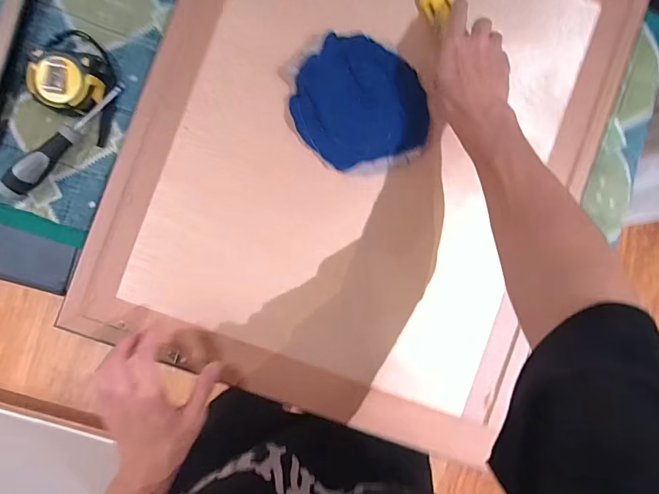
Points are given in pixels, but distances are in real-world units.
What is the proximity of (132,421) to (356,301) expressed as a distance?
9.69 inches

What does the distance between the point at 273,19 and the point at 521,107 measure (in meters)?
0.30

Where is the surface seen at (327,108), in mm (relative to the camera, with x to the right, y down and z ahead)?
(-2, -153, 460)

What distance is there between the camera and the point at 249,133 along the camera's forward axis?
474mm

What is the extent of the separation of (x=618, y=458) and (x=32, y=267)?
0.57 metres

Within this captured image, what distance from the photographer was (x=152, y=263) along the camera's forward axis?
46.5 centimetres

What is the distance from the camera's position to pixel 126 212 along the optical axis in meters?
0.46

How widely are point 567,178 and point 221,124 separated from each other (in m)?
0.40

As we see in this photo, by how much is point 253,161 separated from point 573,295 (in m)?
0.35

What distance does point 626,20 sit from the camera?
48.2 centimetres

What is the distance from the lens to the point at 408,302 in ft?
1.54

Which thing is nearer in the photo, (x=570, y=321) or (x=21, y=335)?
(x=570, y=321)

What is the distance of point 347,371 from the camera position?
18.39 inches

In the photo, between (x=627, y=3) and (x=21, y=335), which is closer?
(x=627, y=3)

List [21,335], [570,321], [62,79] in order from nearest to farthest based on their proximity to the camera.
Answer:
[570,321]
[62,79]
[21,335]

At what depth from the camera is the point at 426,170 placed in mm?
474

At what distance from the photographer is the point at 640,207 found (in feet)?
3.15

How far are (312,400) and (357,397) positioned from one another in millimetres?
51

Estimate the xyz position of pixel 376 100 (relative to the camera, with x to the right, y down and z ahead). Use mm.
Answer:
(53, -165, 466)

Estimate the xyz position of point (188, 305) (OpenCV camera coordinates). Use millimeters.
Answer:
(-158, 65, 466)

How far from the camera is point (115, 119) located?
474 mm

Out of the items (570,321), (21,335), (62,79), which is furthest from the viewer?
(21,335)

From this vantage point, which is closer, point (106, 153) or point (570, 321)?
point (570, 321)
